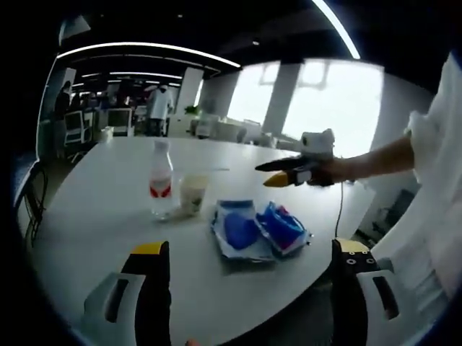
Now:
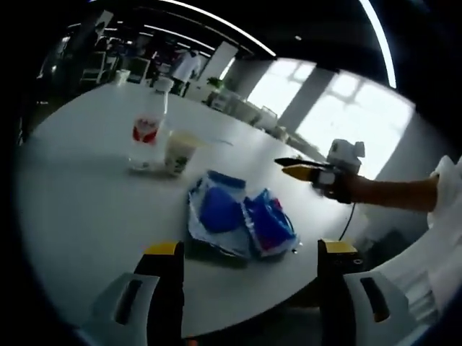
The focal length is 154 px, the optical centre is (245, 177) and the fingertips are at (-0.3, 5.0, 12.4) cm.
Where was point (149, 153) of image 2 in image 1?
[167, 204]
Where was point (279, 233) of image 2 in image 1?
[291, 234]
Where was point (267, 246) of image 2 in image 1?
[285, 246]
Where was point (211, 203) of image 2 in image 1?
[231, 227]
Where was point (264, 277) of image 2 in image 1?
[289, 272]
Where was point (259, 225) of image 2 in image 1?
[274, 233]
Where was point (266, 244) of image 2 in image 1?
[284, 245]
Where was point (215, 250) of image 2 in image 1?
[247, 261]
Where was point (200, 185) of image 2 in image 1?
[217, 216]
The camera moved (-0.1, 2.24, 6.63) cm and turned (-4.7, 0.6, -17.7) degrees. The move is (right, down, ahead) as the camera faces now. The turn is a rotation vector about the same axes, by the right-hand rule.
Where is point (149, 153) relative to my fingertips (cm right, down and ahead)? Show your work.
Same point in image 1: (167, 204)
Lens distortion: too large to triangulate
Depth by eye: about 23.8 cm
Right of the camera: about -17.7 cm
Down from the camera: about -4.6 cm
From the fingertips = (right, down, depth) - fingertips = (-17.7, -4.6, 23.8) - (-0.3, 5.0, 12.4) = (-17.4, -9.6, 11.4) cm
Is that point where the fingertips would close? no
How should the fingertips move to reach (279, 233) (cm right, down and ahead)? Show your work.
Same point in image 1: (291, 234)
Lens distortion: small
Without the rotation = (291, 234) rotated by (4.7, -0.6, 17.7) degrees = (271, 231)
Disparity in x = 271 - 279 = -8 px, too small to triangulate
Depth by eye: about 25.7 cm
Right of the camera: about 5.9 cm
Down from the camera: about 10.0 cm
From the fingertips = (right, down, depth) - fingertips = (5.9, 10.0, 25.7) - (-0.3, 5.0, 12.4) = (6.2, 5.0, 13.3) cm
Is that point where the fingertips would close? no
